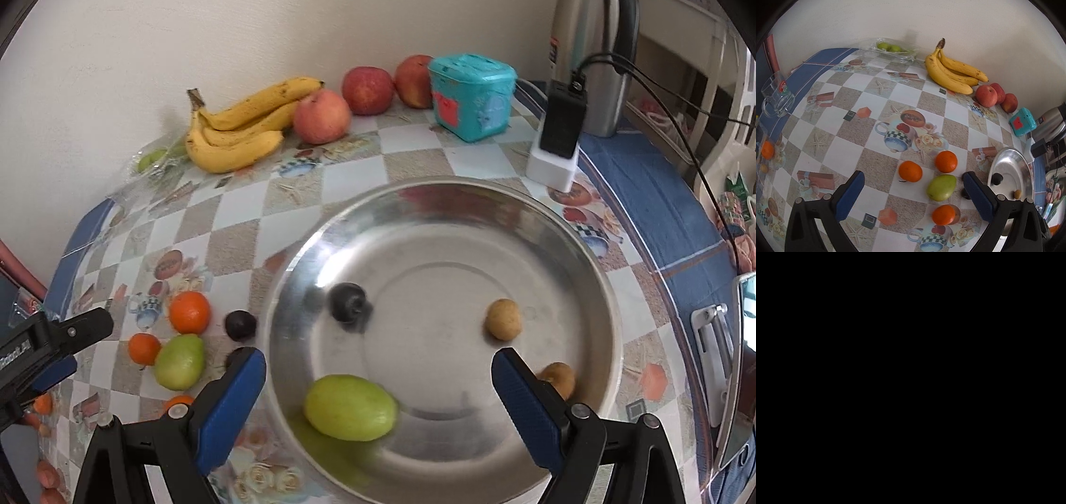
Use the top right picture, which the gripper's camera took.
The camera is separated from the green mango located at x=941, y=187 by six inches.
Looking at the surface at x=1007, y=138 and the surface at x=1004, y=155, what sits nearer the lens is the surface at x=1004, y=155.
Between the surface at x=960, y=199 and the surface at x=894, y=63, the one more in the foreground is the surface at x=960, y=199.
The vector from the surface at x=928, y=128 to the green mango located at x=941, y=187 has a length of five inches.
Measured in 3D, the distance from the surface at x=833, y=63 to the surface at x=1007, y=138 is twenty-five inches.
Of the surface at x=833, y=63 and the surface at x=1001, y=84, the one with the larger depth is the surface at x=1001, y=84.
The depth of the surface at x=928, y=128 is ten inches.
